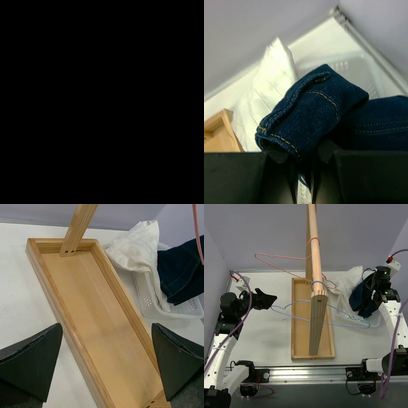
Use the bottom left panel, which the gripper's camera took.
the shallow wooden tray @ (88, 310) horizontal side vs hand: Left.
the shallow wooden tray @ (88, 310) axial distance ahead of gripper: 9.0 inches.
